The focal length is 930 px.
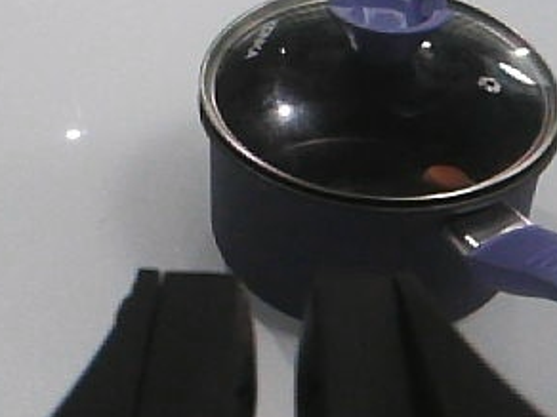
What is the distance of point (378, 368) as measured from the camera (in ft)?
0.330

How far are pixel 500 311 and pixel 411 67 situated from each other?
12.8 centimetres

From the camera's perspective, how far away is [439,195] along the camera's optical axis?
0.386 meters

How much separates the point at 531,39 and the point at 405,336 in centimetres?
60.0

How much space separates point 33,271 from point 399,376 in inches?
15.60

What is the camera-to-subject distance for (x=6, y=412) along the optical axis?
41.0 centimetres

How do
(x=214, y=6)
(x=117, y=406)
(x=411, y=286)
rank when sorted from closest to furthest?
(x=117, y=406), (x=411, y=286), (x=214, y=6)

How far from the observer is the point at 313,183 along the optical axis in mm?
391

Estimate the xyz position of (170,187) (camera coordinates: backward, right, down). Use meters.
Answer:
(-0.522, -0.060, -0.012)

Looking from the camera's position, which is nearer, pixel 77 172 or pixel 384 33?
pixel 384 33

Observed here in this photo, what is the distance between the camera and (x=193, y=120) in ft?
1.879

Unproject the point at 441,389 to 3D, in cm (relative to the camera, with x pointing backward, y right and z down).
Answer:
(-9.1, 1.5, 1.7)

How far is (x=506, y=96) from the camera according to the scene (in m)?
0.433

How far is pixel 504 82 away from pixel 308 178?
11.5cm

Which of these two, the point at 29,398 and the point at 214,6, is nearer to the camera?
the point at 29,398

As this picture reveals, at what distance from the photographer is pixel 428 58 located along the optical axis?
43.6cm

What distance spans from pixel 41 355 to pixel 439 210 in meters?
0.192

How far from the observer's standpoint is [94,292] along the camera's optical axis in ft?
1.516

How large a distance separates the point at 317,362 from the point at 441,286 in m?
0.326

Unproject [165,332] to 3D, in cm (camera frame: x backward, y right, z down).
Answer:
(-10.2, -1.2, 1.3)

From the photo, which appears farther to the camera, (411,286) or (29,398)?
(29,398)

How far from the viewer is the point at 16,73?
24.19 inches

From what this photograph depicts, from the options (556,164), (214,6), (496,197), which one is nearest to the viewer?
(496,197)
